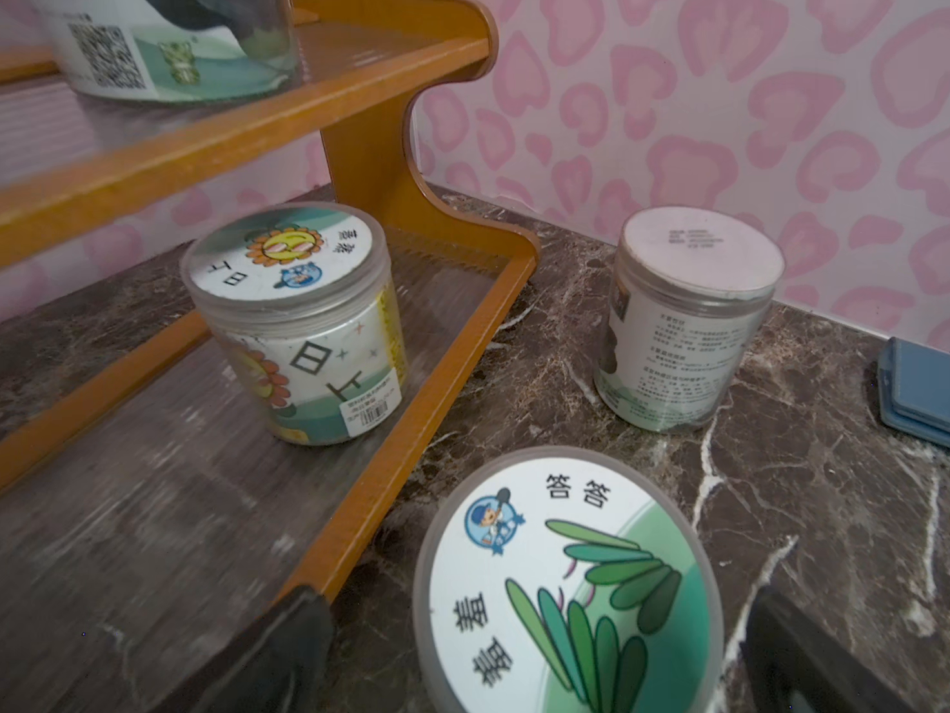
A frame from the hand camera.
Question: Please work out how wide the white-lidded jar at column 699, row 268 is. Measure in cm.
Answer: The span of the white-lidded jar at column 699, row 268 from edge to edge is 7.4 centimeters.

